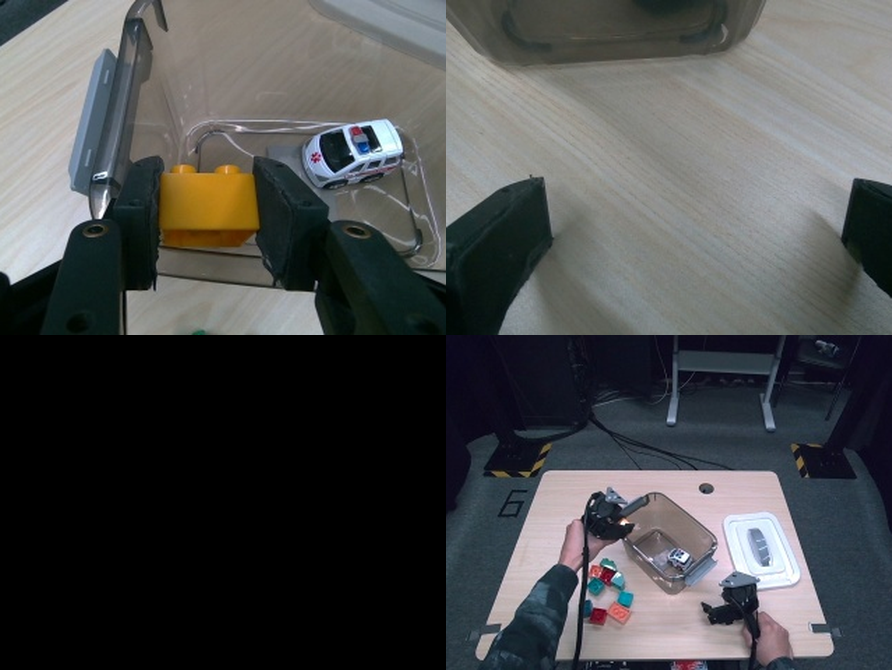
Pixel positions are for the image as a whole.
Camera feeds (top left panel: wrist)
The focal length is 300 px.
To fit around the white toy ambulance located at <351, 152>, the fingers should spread 4.6 cm.
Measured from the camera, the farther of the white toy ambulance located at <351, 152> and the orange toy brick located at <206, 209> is the white toy ambulance.
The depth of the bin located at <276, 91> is 28.9 cm.
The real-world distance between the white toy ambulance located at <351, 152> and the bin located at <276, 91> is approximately 10.3 cm.
